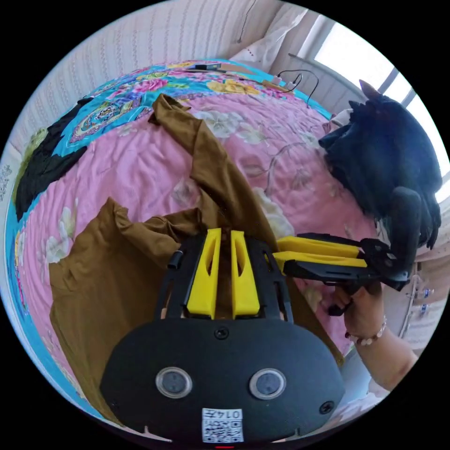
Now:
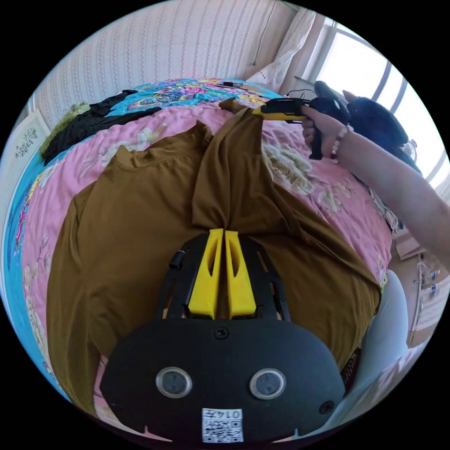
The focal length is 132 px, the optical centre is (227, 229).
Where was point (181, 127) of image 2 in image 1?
[92, 205]
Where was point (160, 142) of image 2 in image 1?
[76, 245]
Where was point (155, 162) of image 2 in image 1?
[80, 291]
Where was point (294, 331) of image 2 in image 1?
on the gripper
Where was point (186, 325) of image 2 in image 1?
on the gripper
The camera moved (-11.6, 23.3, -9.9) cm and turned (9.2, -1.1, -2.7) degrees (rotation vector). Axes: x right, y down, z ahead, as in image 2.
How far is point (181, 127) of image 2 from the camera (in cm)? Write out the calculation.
Match in image 1: (92, 205)
Lens distortion: too large to triangulate
Depth by eye ≈ 26.7 cm
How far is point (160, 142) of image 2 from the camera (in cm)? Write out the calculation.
Match in image 1: (76, 245)
Lens distortion: too large to triangulate
Depth by eye ≈ 23.5 cm
